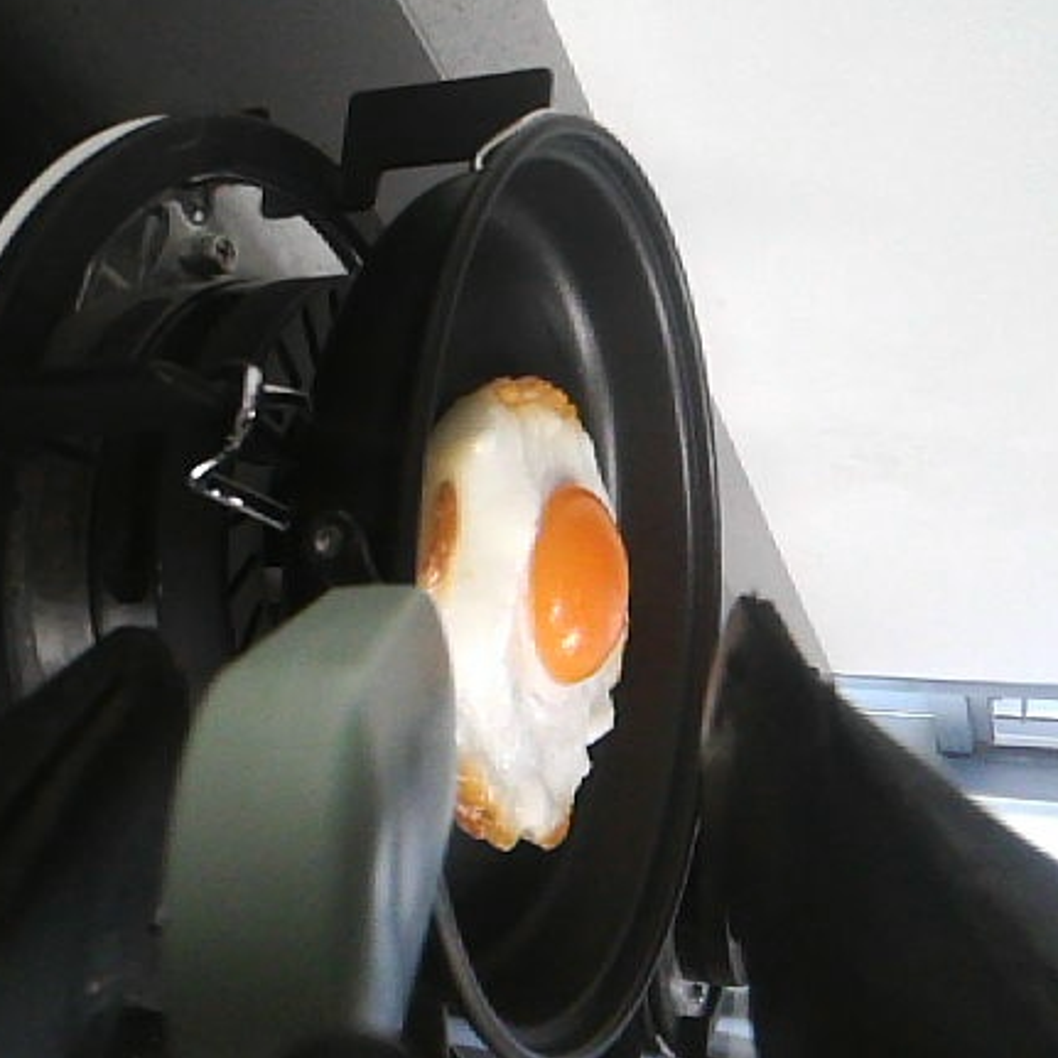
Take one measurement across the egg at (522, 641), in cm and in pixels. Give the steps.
Actual span: about 9.0 cm
Endpoints: (522, 379), (522, 838)
Span in pixels = 838 - 379 = 459 px
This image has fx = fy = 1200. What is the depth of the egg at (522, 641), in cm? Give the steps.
Distance from the camera = focal length * actual span / span in pixels = 1200 * 9.0 / 459 = 23.5 cm
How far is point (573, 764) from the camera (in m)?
0.258
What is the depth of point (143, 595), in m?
0.204
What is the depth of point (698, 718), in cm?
28.7
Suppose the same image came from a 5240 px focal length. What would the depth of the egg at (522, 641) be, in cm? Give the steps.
Distance from the camera = focal length * actual span / span in pixels = 5240 * 9.0 / 459 = 102.7 cm
